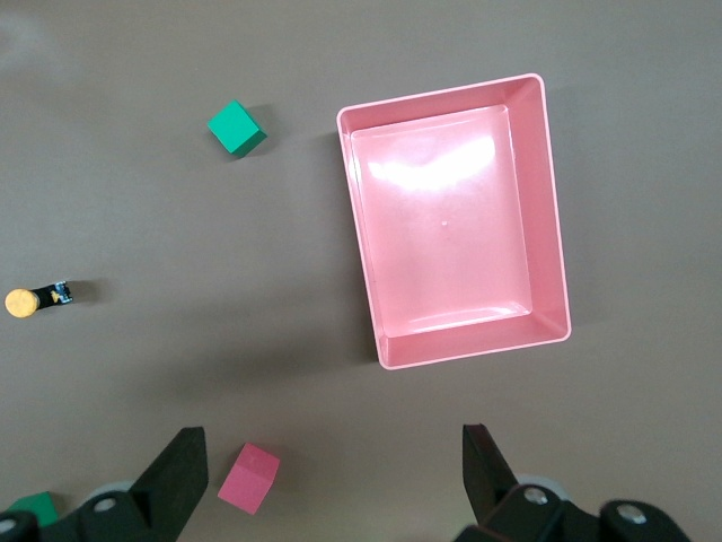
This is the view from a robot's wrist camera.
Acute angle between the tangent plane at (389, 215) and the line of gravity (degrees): 90
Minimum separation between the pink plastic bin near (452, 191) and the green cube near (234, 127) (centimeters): 10
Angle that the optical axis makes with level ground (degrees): 81
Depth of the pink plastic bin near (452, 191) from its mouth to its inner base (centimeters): 8
